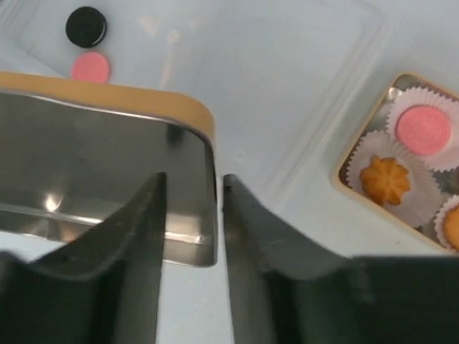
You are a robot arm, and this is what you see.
Going straight from the pink cookie @ [422, 127] to the white paper cup @ [418, 206] covers 7 cm.
The width across the pink cookie @ [422, 127] works out to 4 cm.
From the lens, the pink cookie @ [422, 127] is about 37 cm away.
